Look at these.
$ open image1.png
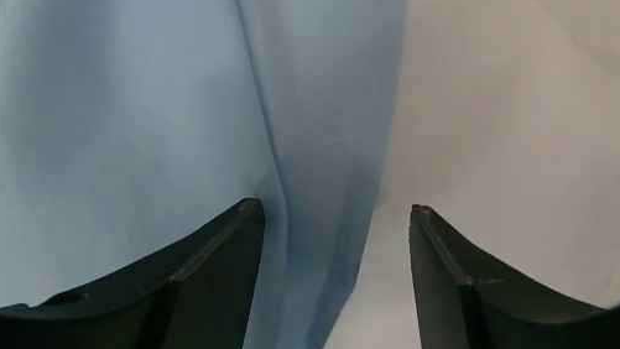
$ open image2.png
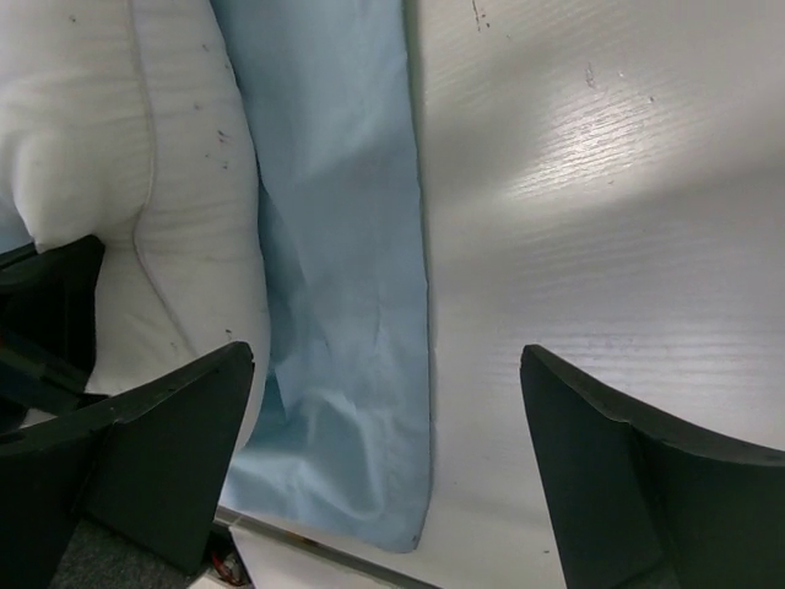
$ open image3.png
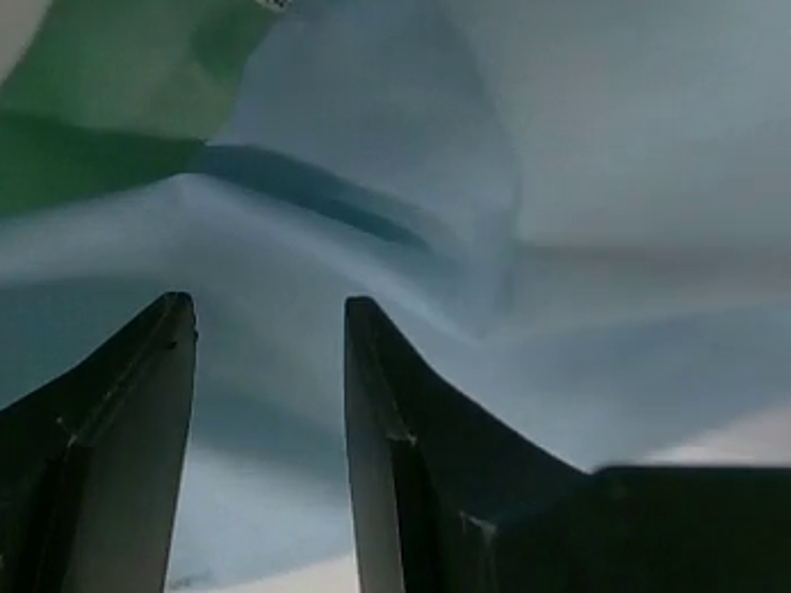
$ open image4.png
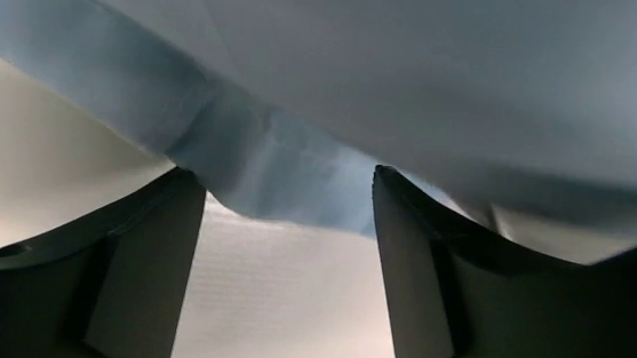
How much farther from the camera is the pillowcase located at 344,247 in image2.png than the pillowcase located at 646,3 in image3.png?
3.4 inches
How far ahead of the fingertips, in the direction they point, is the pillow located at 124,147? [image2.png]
5.2 inches
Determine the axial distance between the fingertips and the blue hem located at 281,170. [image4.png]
0.5 inches
